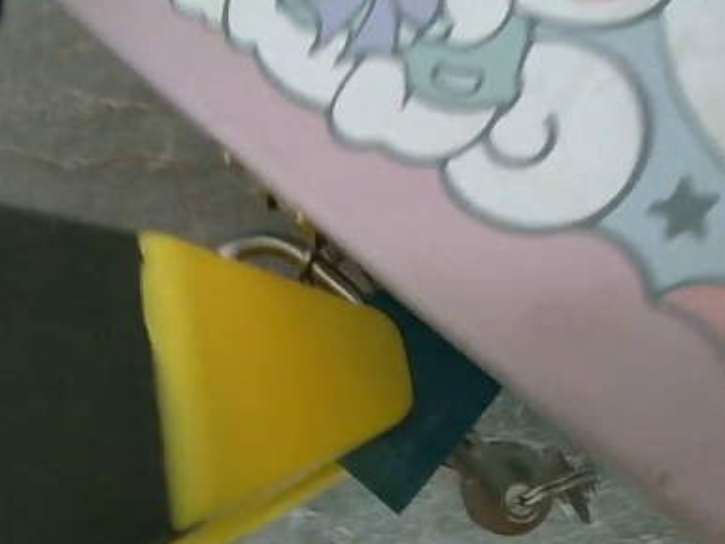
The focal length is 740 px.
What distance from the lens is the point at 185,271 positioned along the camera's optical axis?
0.087 m

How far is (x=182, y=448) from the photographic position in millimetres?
80

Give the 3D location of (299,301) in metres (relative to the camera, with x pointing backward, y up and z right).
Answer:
(-0.096, -0.004, -0.008)

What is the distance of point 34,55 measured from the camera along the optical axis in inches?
11.24

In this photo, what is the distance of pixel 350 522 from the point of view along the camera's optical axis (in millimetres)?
182

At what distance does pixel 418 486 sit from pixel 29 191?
22.0cm

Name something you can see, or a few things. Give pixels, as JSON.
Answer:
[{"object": "tiny key", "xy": [503, 497]}]

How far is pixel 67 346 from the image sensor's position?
83 millimetres

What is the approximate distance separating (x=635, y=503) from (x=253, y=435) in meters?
0.100

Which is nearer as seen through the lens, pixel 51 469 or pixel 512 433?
pixel 51 469

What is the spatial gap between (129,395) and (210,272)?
1.7 cm

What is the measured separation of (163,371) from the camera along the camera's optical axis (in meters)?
0.083

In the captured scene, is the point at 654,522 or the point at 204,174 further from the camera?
the point at 204,174

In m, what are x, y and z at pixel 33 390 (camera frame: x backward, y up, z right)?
(-0.081, -0.013, -0.036)

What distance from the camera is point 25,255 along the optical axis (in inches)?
3.39

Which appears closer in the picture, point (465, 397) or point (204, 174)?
point (465, 397)

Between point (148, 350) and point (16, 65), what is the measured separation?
0.248m

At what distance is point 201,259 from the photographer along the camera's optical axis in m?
0.089
